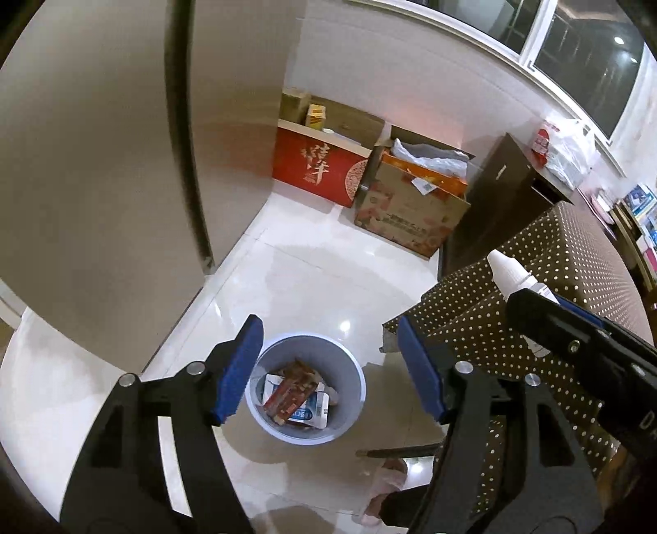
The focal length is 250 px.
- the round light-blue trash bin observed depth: 505 mm
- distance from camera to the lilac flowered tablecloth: no lilac flowered tablecloth in view
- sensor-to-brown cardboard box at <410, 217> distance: 979 mm
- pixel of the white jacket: not in frame
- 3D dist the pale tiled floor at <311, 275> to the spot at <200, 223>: 433 mm
